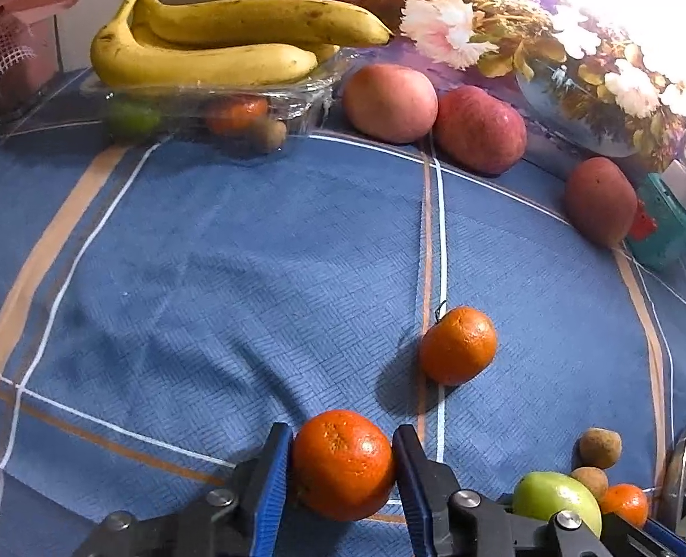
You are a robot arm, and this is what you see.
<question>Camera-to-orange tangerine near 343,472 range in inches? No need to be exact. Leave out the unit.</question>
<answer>4</answer>
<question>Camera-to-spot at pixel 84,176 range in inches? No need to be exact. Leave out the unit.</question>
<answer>7</answer>
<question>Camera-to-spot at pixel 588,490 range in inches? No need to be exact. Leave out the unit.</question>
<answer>5</answer>
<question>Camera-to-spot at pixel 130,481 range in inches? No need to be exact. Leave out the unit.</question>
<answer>4</answer>
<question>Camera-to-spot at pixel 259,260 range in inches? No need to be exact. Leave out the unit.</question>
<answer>7</answer>
